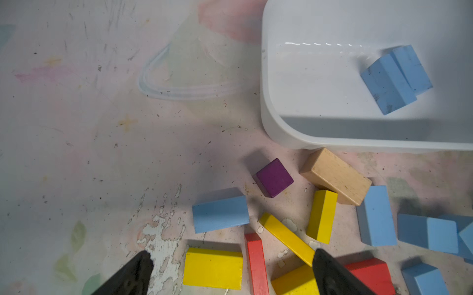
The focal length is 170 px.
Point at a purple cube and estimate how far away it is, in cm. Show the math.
Pixel: (273, 178)
Edges: (264, 167), (281, 191)
Size in the image = sqrt((281 - 264)^2 + (191 - 167)^2) = 29 px
Actual size ≈ 2.9 cm
Depth = focal length * actual size / size in the image = 170 * 2.9 / 29 = 17.0 cm
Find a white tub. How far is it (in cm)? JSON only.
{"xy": [324, 39], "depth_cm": 22.1}
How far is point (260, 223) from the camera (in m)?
0.194
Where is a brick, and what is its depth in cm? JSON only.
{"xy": [322, 214], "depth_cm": 17.4}
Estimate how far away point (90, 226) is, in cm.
19.0
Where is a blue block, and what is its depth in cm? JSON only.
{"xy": [373, 211], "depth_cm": 18.5}
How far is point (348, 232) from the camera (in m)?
0.194
